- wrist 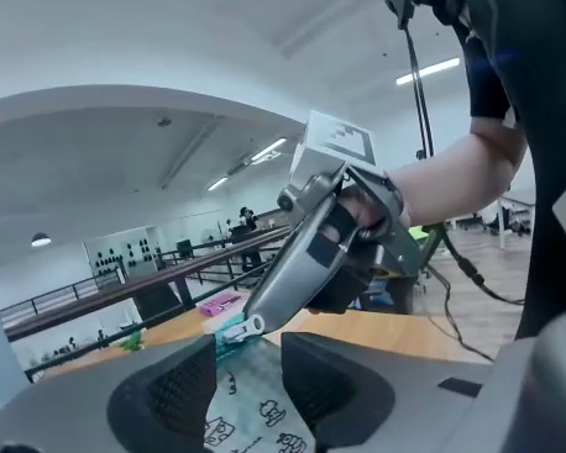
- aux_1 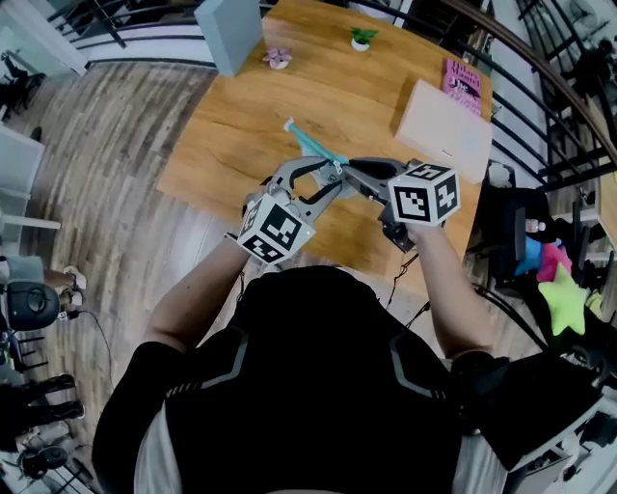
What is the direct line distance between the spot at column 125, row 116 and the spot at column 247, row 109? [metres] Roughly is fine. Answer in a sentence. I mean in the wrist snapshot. The real-world distance between the spot at column 125, row 116 and the spot at column 247, row 109 is approximately 2.4 m.
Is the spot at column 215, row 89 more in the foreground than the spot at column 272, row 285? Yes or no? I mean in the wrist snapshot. no
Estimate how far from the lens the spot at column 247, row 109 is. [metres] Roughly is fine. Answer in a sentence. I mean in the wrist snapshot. Seen from the camera, the spot at column 247, row 109 lies at a depth of 1.5 m.
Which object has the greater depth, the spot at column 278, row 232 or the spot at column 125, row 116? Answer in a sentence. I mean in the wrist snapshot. Ranking the spot at column 278, row 232 and the spot at column 125, row 116 by depth, the farther comes out as the spot at column 125, row 116.
